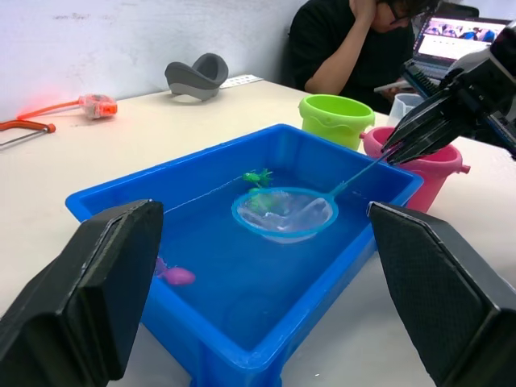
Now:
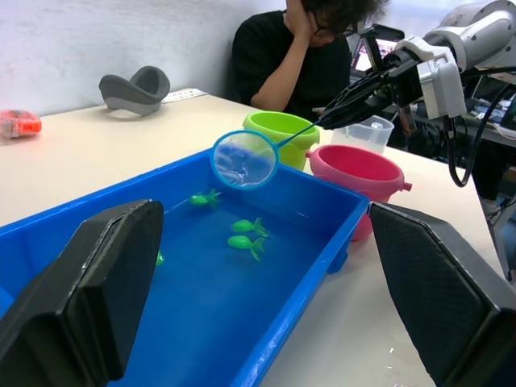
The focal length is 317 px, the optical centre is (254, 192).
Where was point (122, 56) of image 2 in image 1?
[186, 44]
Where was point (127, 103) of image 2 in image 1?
[189, 88]
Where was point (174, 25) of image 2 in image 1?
[234, 12]
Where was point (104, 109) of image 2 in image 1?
[169, 94]
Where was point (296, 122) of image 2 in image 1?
[351, 105]
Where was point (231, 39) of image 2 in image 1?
[289, 25]
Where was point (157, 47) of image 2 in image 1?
[217, 34]
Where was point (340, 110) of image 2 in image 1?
moved
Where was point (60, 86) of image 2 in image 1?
[131, 73]
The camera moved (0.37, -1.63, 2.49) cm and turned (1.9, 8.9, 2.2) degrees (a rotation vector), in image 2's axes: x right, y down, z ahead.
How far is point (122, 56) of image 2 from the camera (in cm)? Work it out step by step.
Match in image 1: (186, 44)
Lens distortion: small
Corrected for the turn = (186, 44) rotated by (-1.9, -8.9, -2.2) degrees = (128, 54)
Shift in x = 128 − 122 = 6 px, too small to triangulate
Depth ≈ 75.4 cm
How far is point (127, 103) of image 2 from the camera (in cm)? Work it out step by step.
Match in image 1: (189, 88)
Lens distortion: small
Corrected for the turn = (189, 88) rotated by (-1.9, -8.9, -2.2) degrees = (133, 99)
Shift in x = 133 − 127 = 6 px, too small to triangulate
Depth ≈ 69.6 cm
